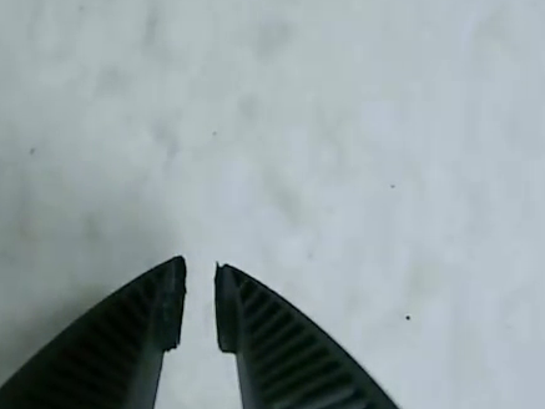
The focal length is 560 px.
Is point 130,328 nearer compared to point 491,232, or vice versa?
point 130,328

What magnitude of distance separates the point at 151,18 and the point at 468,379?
140mm

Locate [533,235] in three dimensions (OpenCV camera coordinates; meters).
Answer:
(0.084, 0.010, 0.193)

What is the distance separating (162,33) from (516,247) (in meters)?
0.129

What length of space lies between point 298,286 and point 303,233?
1.5 centimetres

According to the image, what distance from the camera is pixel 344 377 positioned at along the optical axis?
0.098 meters

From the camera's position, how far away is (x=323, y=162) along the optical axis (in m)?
0.166

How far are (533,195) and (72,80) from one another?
0.148 meters

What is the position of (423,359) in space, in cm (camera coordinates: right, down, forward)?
(4.4, 4.6, 17.2)

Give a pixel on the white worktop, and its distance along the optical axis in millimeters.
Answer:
(384, 71), 178 millimeters

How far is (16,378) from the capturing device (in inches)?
3.60

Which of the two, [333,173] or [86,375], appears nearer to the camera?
[86,375]

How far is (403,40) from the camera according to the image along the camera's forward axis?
182 mm

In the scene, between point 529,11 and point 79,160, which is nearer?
point 79,160

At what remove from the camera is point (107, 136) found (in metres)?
0.142

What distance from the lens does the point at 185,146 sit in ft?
0.492

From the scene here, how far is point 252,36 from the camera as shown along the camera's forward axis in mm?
161

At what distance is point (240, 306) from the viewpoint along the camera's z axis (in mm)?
118
